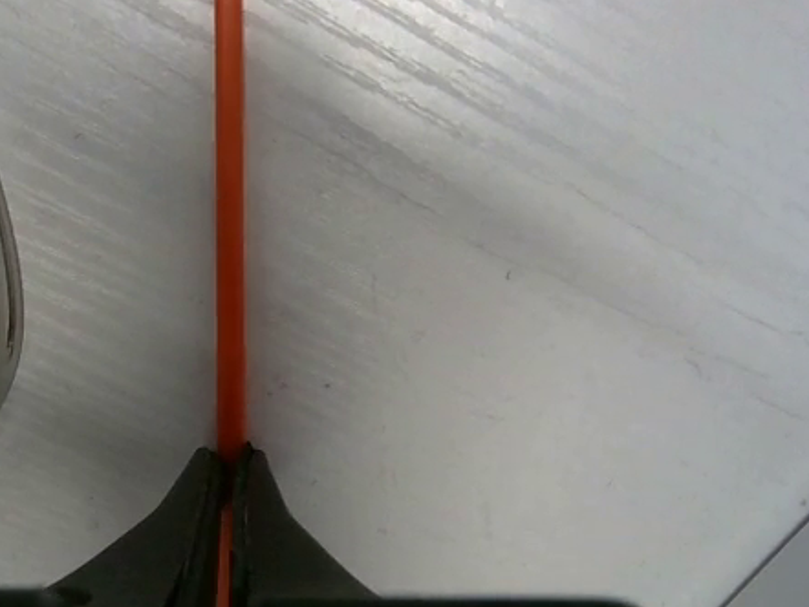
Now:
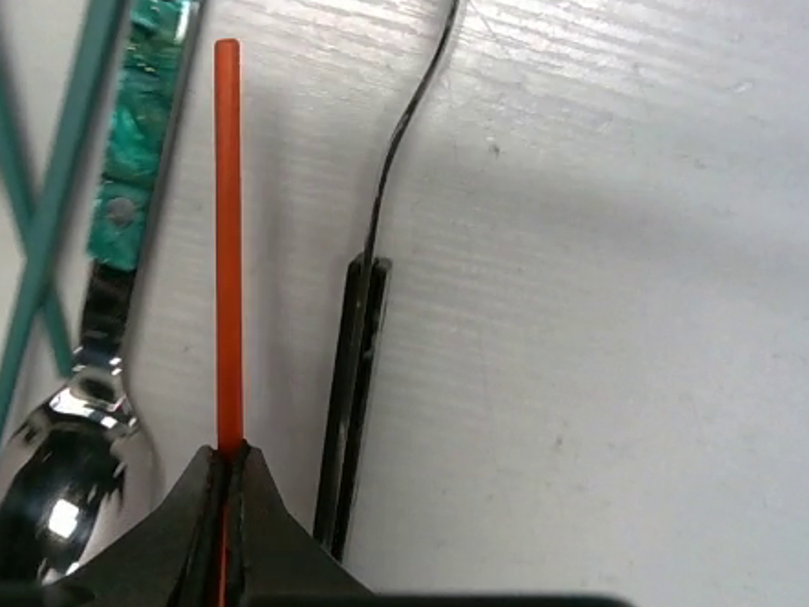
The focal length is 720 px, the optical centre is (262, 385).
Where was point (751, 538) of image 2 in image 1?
out of view
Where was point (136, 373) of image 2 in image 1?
out of view
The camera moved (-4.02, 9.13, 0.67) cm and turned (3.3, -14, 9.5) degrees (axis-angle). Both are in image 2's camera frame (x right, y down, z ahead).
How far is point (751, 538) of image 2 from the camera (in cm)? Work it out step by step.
Match in image 1: out of view, so can't triangulate
Depth ≈ 17.1 cm
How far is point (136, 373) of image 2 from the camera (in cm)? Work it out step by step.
Match in image 1: out of view, so can't triangulate
Depth ≈ 18.0 cm
